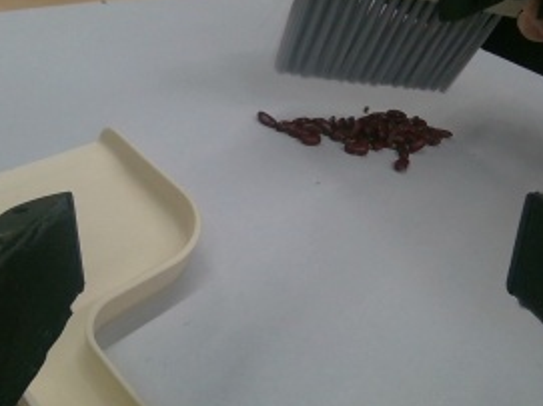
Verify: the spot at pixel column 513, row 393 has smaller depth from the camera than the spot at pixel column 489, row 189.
Yes

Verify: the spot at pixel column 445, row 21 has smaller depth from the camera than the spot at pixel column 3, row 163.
No

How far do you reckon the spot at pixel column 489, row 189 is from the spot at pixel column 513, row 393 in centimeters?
About 16.2 cm

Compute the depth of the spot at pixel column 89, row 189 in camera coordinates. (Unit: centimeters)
About 21.7 cm

